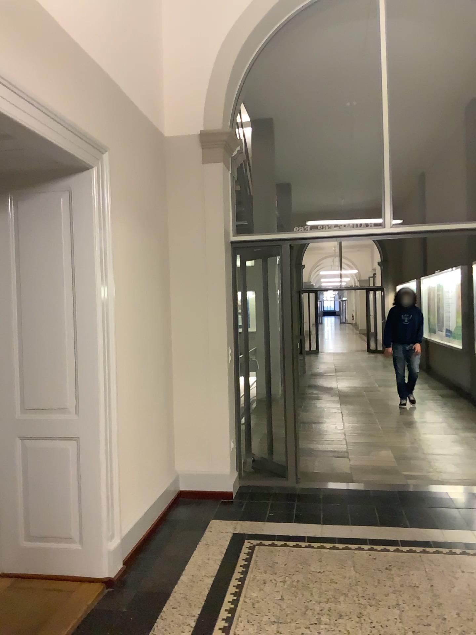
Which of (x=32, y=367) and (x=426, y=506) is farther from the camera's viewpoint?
(x=426, y=506)

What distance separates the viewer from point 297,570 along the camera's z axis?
10.1 ft

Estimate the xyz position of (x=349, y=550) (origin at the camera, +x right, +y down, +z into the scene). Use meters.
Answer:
(0.71, 1.51, 3.32)

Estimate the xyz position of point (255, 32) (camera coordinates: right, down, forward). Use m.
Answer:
(0.15, -2.27, 4.31)

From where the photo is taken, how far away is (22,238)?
304cm

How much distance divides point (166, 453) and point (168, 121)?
276 centimetres

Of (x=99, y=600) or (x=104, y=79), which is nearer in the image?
(x=99, y=600)

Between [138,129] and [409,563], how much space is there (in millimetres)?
3367

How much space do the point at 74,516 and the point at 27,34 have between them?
8.11 feet

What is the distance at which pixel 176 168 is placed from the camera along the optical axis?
443 cm

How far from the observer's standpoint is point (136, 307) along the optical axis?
3.58 m

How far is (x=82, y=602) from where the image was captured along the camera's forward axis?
278 cm

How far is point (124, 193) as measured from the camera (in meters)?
3.41

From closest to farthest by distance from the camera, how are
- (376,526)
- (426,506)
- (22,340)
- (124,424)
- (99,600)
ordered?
(99,600) < (22,340) < (124,424) < (376,526) < (426,506)

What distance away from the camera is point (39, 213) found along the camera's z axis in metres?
3.02

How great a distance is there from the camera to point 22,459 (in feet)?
10.0

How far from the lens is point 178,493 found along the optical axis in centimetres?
440

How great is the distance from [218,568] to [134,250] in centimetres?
207

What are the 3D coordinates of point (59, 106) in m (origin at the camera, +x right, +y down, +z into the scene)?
(-0.85, -0.98, 2.54)

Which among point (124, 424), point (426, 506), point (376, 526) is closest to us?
point (124, 424)

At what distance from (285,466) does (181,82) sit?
3.42 m

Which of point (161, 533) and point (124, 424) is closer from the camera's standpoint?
point (124, 424)

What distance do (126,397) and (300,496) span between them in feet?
5.92
